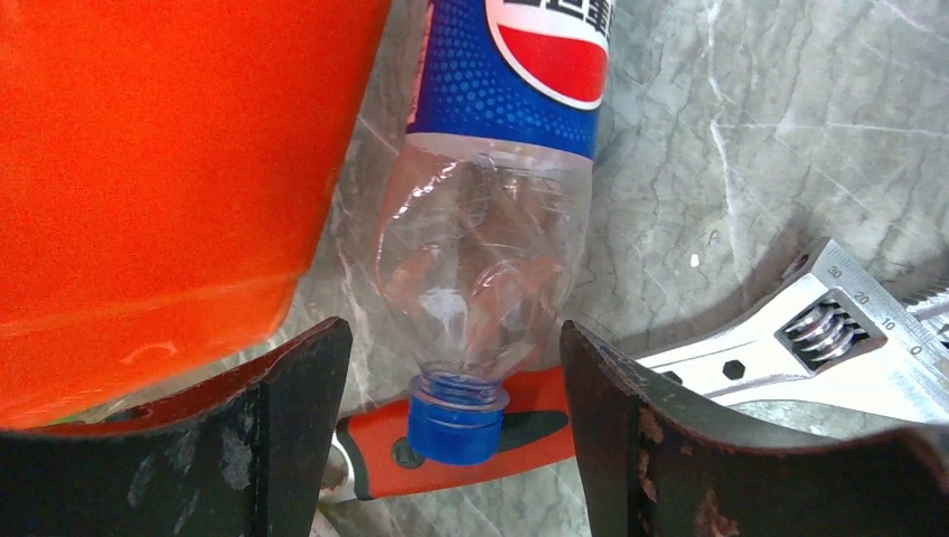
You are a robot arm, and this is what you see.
Counting only the direction the gripper points, the blue-label bottle located at (504, 167) is ahead of the jaw tips by 1.7 centimetres.
Relative to the gripper, the blue-label bottle located at (504, 167) is on the right.
The lateral offset of the wrench located at (827, 336) from the gripper fingertips is 11.3 centimetres to the right.
